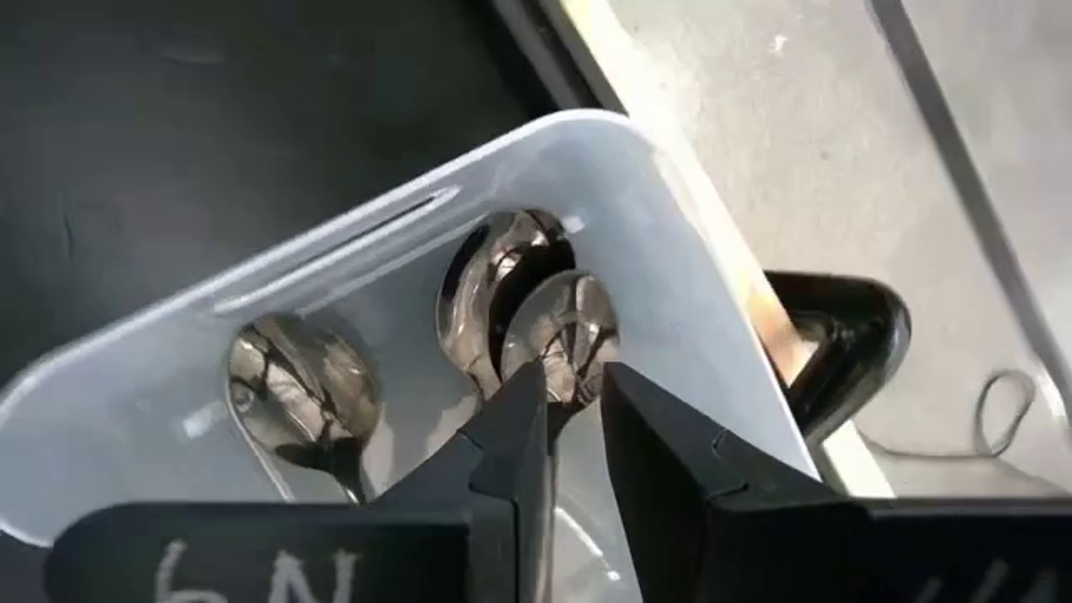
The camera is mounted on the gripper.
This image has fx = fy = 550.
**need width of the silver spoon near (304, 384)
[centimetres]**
4.7

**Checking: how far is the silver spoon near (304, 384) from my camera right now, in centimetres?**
15.0

